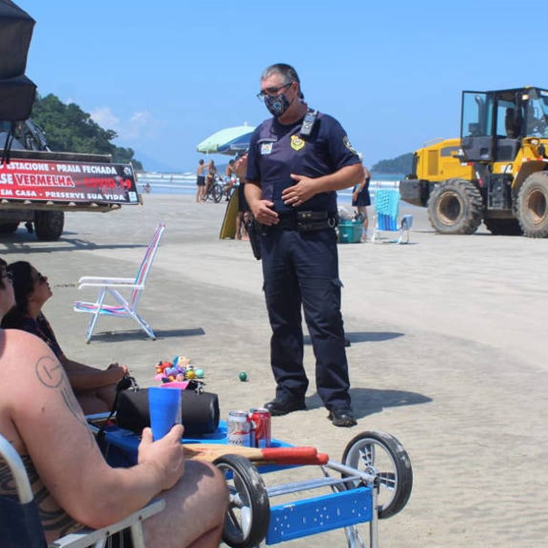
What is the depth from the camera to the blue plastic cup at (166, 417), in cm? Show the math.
Edge pixels: (158, 386), (159, 440)
Physical size parallel to the image plane ≈ 18.3 cm
Size in the image = sqrt((159 - 158)^2 + (440 - 386)^2) = 54 px
Focal length ≈ 1000 px
Distance = focal length * physical size / size in the image = 1000 * 18.3 / 54 = 338.9 cm
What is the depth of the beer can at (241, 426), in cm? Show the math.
Edge pixels: (239, 410), (239, 446)
Physical size parallel to the image plane ≈ 12.8 cm
Size in the image = 446 - 410 = 36 px
Distance = focal length * physical size / size in the image = 1000 * 12.8 / 36 = 355.6 cm
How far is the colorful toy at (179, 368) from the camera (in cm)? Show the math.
Edge pixels: (154, 376), (204, 372)
Physical size parallel to the image plane ≈ 32.7 cm
Size in the image = sqrt((204 - 154)^2 + (376 - 372)^2) = 50 px
Distance = focal length * physical size / size in the image = 1000 * 32.7 / 50 = 654.0 cm
